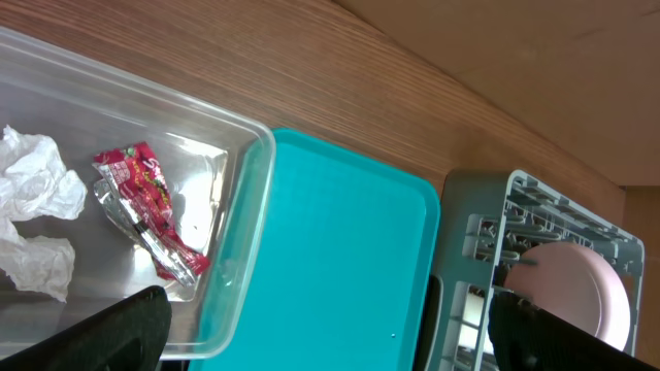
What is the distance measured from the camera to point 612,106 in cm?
51.9

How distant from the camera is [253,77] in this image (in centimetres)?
38.1

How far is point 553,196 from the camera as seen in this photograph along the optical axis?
53.2cm

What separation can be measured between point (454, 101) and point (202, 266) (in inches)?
18.20

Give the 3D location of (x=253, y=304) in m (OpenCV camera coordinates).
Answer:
(-0.087, 0.132, 0.373)

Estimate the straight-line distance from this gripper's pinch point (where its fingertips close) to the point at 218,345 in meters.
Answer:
0.195

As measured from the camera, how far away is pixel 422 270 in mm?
497

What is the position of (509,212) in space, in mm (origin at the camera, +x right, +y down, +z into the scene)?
(312, 46, 580)

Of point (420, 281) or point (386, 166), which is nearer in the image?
point (386, 166)

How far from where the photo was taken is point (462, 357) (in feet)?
1.444

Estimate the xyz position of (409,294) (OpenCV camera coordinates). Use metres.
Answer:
(0.117, 0.160, 0.494)

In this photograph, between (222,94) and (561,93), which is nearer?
(222,94)

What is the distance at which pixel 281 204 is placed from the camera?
1.288ft

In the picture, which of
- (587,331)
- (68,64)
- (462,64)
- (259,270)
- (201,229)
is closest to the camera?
(68,64)

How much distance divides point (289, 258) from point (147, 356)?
31.5cm

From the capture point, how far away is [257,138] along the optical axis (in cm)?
28.0

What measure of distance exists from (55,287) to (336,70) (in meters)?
0.371

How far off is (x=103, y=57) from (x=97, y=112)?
0.055 metres

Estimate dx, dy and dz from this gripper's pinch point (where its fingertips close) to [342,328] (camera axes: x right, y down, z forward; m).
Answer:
(0.016, 0.151, 0.338)

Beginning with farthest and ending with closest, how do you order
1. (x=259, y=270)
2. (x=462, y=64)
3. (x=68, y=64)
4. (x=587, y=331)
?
1. (x=462, y=64)
2. (x=587, y=331)
3. (x=259, y=270)
4. (x=68, y=64)

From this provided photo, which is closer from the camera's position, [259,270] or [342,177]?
[259,270]

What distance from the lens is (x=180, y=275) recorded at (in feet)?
0.993

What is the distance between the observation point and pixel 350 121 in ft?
1.474

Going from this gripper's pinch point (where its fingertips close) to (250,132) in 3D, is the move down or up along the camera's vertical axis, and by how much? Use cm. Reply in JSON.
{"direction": "up", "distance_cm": 7.8}

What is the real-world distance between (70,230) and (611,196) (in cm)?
111.7

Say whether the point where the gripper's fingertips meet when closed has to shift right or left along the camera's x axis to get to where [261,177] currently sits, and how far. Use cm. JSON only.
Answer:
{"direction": "left", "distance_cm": 5.7}

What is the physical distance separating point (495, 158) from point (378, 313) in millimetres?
361
